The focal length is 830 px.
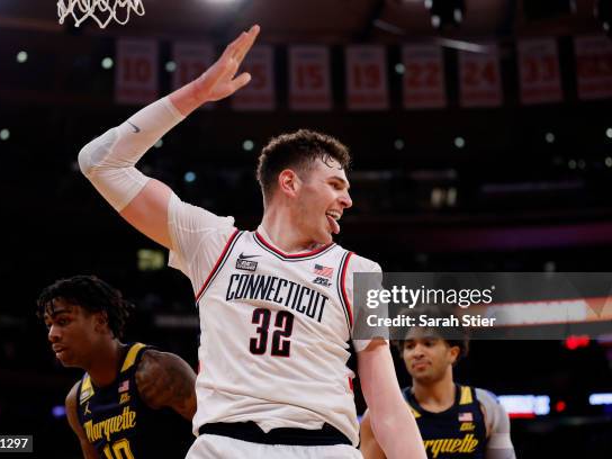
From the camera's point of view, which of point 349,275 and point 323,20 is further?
point 323,20

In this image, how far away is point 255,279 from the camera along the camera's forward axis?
10.3ft

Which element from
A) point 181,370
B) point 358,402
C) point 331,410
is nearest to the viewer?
point 331,410

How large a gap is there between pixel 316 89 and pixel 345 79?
1.89 meters

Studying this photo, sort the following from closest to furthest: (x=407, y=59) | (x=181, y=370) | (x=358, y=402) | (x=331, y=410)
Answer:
(x=331, y=410), (x=181, y=370), (x=358, y=402), (x=407, y=59)

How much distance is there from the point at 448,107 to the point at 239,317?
17603mm

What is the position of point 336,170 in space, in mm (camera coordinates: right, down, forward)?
(126, -240, 3378)

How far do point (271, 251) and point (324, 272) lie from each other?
23 centimetres

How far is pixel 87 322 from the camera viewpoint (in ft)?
16.4

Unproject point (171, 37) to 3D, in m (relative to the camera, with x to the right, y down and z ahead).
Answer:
(-3.24, -4.63, 19.95)

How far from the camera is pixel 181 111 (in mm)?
3351

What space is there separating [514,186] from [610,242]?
9.26 feet

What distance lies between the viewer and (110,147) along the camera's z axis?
3247 mm

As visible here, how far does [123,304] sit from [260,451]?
262cm

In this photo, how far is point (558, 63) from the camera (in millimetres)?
18163

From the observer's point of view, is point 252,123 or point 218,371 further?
point 252,123

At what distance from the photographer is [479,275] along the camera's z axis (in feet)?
65.9

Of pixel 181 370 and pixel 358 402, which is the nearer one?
pixel 181 370

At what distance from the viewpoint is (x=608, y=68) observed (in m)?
17.9

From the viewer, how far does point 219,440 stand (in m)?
2.92

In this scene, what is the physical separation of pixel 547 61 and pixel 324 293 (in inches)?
645

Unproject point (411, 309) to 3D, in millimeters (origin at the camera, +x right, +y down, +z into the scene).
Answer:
(690, 528, 5451)

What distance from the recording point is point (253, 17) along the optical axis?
63.7 ft
